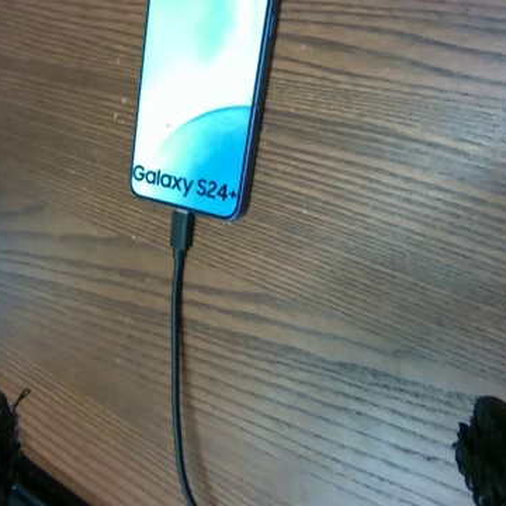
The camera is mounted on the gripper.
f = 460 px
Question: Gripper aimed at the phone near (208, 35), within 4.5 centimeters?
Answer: No.

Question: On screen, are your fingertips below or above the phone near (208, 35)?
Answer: Below.

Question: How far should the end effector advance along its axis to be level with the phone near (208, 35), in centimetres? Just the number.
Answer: 17.8

